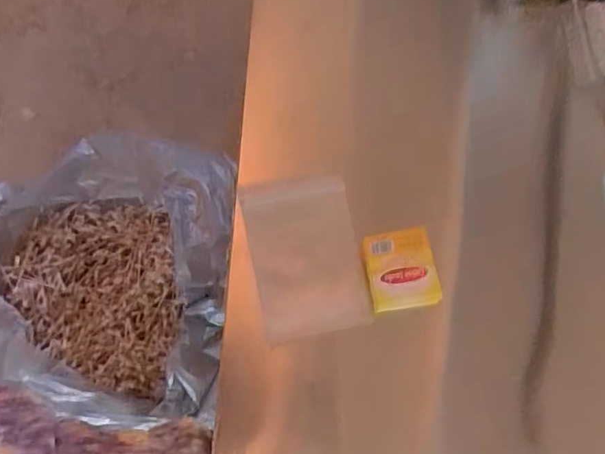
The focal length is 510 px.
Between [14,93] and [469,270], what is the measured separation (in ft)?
3.112

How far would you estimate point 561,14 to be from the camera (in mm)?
410

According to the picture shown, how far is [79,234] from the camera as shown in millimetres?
781

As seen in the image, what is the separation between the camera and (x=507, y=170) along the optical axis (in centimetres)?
86.6

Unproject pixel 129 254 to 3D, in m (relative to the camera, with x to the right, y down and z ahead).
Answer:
(-0.267, 0.044, 0.790)

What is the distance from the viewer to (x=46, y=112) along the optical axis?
3.280ft

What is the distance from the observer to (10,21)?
3.298 feet

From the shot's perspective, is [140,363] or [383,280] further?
[140,363]

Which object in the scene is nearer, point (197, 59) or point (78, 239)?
point (78, 239)

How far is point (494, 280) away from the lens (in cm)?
96.6

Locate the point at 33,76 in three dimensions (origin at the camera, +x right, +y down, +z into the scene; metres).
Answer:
(-0.517, -0.287, 1.005)

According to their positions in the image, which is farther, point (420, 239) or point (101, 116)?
point (101, 116)

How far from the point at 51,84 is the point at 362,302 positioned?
36.07 inches

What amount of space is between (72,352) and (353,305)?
0.528m

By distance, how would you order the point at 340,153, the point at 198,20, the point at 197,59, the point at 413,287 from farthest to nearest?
the point at 340,153 > the point at 197,59 > the point at 198,20 > the point at 413,287

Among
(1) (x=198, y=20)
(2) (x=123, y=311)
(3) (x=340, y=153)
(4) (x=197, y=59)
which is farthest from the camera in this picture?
(3) (x=340, y=153)

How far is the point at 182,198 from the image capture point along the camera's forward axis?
0.641 metres

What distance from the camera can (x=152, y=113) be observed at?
1.030m

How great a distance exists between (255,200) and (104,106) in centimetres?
78.2

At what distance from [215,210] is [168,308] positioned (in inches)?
7.21

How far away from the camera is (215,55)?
1.019 m

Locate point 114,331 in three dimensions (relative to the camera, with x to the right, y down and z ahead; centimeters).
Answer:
(-26.9, 15.0, 72.5)

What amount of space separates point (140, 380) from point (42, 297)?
0.187 m
